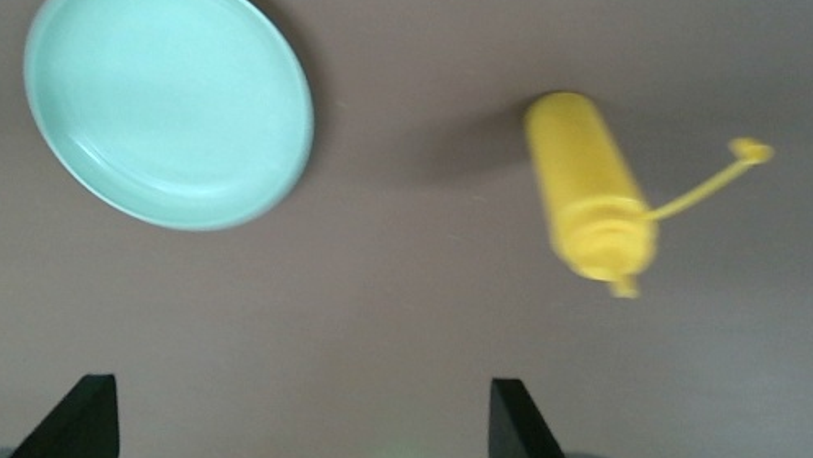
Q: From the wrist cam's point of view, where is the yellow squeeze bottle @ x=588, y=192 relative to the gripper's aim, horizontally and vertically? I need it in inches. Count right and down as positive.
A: [+5.2, -1.0]
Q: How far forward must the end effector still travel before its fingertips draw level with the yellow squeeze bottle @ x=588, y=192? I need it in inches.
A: 6.3
